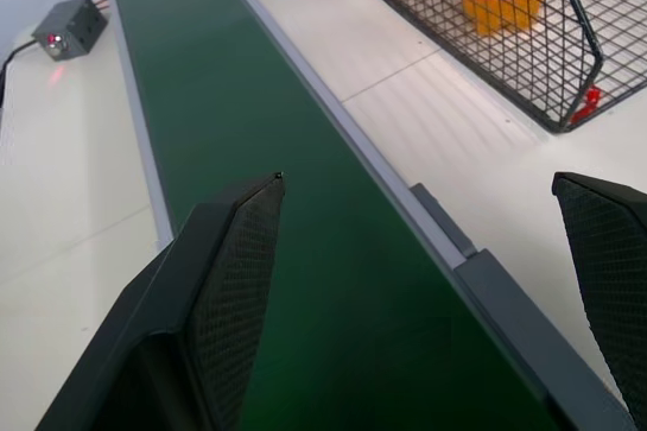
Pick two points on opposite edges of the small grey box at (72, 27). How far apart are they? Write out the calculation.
Physical size ≈ 7.4 cm
Edge pixels: (47, 53), (95, 5)
Apparent size = sqrt((95 - 47)^2 + (53 - 5)^2) = 68 px
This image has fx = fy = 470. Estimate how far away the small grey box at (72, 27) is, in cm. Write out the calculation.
Depth = focal length * physical size / apparent size = 470 * 7.4 / 68 = 51.1 cm
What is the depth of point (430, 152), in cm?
28.1
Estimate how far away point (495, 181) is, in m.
0.256
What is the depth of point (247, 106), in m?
0.213
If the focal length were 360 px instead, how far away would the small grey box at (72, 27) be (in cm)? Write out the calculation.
Depth = focal length * physical size / apparent size = 360 * 7.4 / 68 = 39.2 cm
